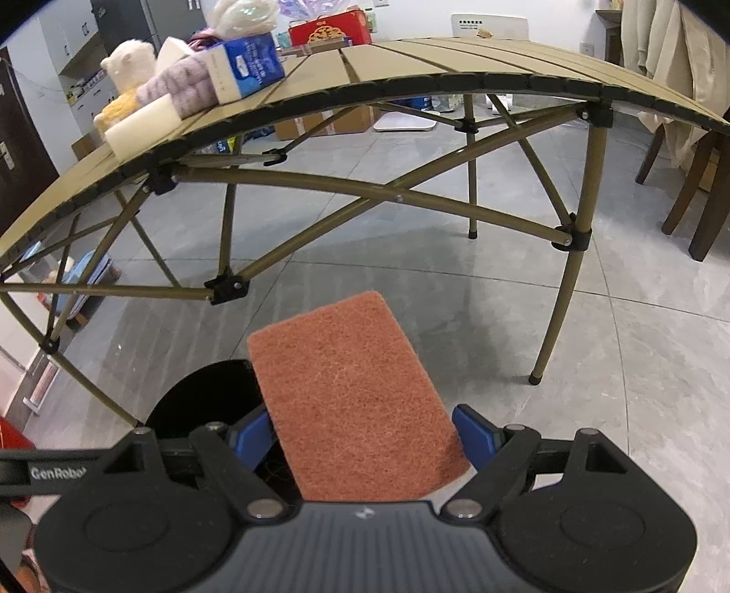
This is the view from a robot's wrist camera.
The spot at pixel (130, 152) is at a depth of 184 mm.
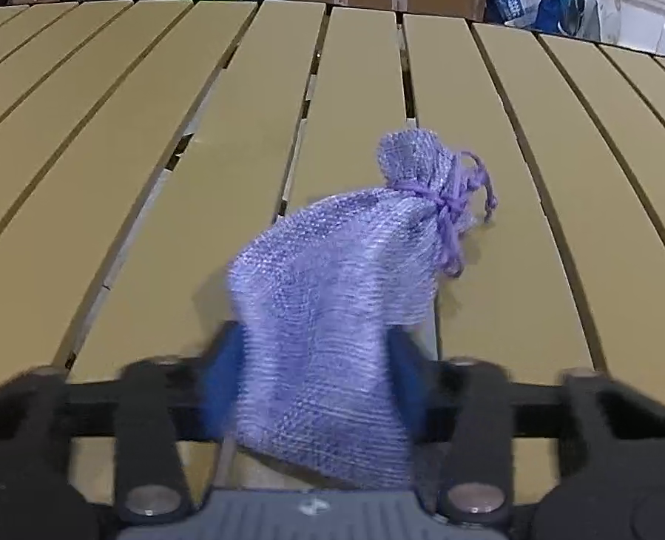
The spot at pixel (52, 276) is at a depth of 196 mm.
